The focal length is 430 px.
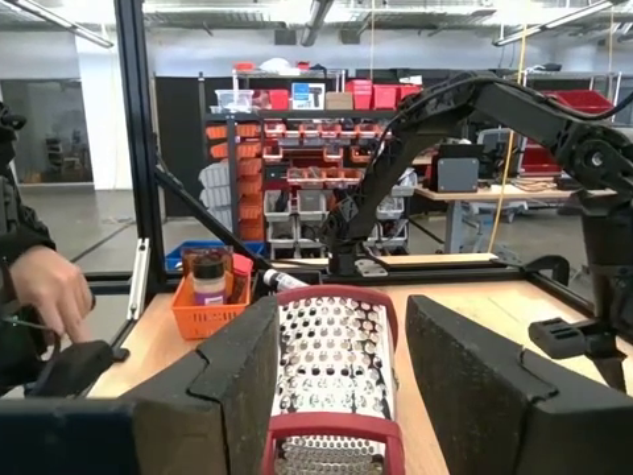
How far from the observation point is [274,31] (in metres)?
4.88

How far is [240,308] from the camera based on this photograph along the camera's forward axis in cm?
62.5

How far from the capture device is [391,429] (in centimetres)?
32.4

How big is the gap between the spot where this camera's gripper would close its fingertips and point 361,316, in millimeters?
356

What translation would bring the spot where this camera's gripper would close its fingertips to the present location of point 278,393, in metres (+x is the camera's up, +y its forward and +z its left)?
(-0.117, 0.258, 0.039)

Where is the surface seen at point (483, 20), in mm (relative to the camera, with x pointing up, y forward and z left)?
(2505, 4966, -1921)

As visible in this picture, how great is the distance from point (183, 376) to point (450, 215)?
3.02 m

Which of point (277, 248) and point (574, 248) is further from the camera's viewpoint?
point (574, 248)

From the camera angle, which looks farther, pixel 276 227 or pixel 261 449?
pixel 276 227

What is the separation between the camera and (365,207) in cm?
73.0

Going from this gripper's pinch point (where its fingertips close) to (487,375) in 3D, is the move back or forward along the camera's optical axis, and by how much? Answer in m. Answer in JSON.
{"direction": "back", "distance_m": 0.041}

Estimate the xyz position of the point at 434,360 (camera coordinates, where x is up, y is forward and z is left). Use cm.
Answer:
(-2.5, 8.8, -2.4)

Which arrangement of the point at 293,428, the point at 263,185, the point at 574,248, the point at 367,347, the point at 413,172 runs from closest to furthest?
the point at 293,428
the point at 367,347
the point at 413,172
the point at 263,185
the point at 574,248

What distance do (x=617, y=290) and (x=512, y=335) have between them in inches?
10.15

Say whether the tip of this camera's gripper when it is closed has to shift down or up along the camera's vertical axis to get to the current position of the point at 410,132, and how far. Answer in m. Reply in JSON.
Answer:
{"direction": "up", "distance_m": 0.163}

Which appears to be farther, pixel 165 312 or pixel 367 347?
pixel 165 312

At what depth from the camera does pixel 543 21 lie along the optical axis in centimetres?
494.5

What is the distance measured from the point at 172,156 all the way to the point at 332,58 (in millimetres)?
2241

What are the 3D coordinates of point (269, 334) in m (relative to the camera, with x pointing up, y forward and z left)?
(-0.020, 0.087, 0.010)

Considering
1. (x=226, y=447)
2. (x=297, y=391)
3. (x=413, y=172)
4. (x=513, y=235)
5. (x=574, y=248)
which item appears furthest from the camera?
(x=513, y=235)

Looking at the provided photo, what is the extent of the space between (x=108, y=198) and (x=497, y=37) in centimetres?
506.1

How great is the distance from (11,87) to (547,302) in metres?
6.04

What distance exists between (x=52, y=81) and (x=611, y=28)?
21.301ft

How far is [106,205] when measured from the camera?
5058mm

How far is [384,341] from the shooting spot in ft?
1.41

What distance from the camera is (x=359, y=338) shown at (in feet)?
1.39

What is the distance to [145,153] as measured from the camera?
2.442ft
